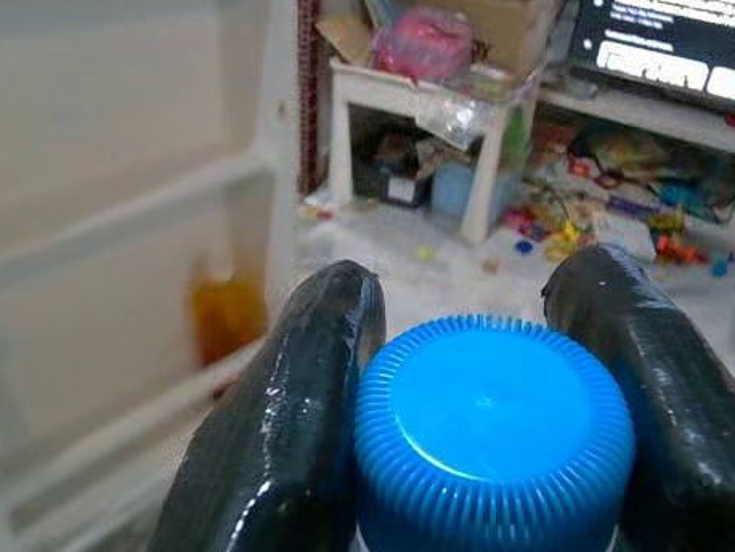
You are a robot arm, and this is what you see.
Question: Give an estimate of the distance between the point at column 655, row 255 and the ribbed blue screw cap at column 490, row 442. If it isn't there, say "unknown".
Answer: 183.4 centimeters

